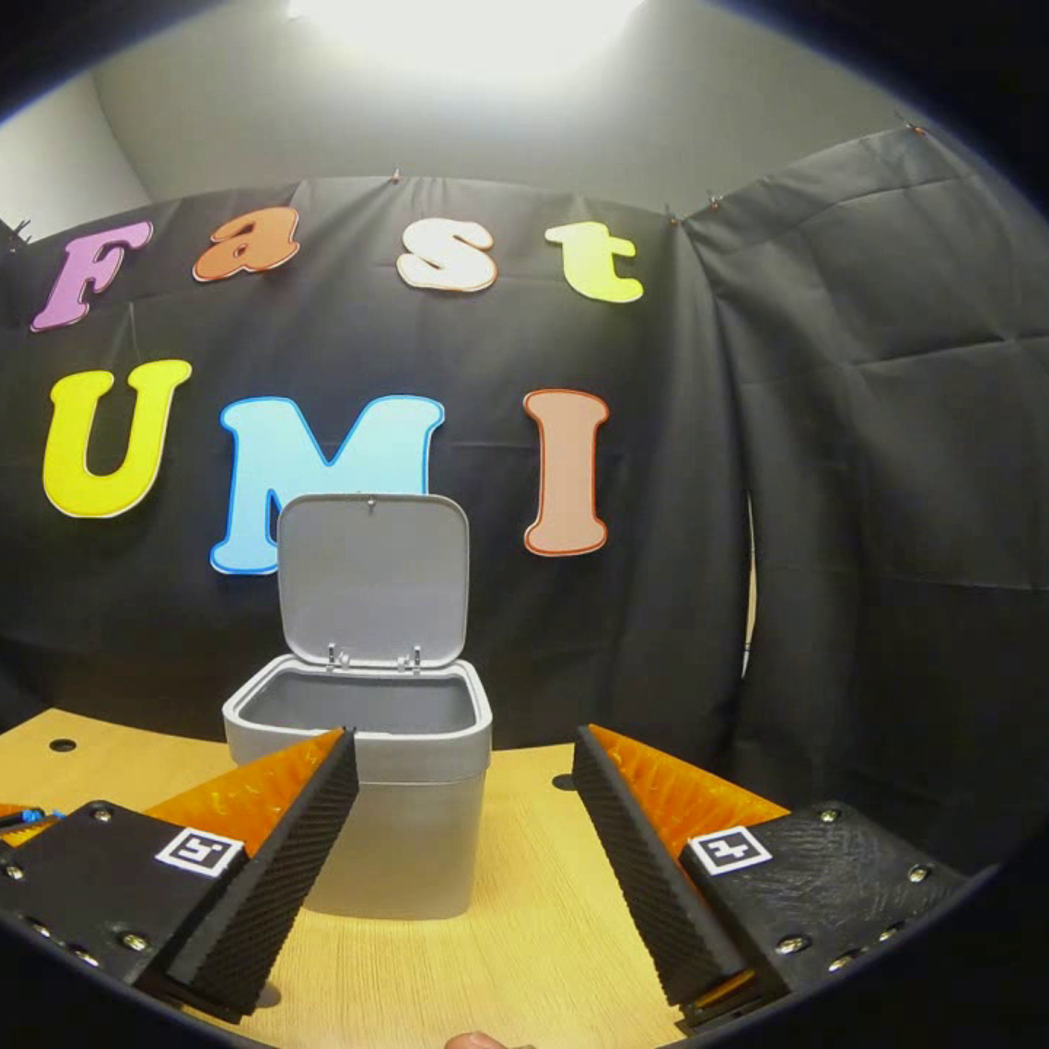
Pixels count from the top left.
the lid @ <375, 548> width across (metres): 0.19
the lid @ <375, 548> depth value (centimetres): 44
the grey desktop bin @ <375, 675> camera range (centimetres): 44
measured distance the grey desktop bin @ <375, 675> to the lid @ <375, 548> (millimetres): 145
